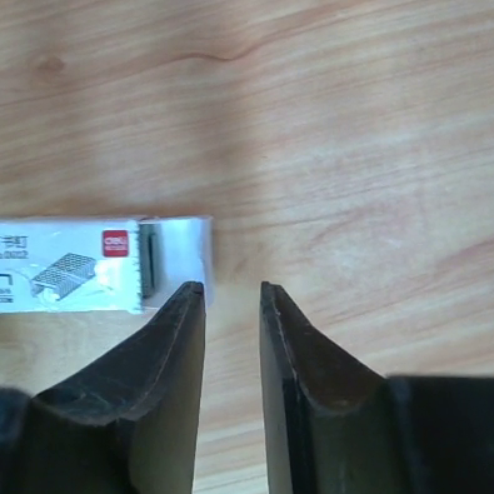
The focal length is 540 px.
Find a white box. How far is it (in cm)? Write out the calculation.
Location: (63, 265)
Opposite edges: (94, 219), (94, 309)
Size in the image = 309 - 219 = 90 px
Actual size ≈ 2.9 cm
Depth = focal length × actual size / size in the image = 540 × 2.9 / 90 = 17.4 cm
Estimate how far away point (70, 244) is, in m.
0.17
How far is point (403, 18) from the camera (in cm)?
17.2
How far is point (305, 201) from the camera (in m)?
0.18
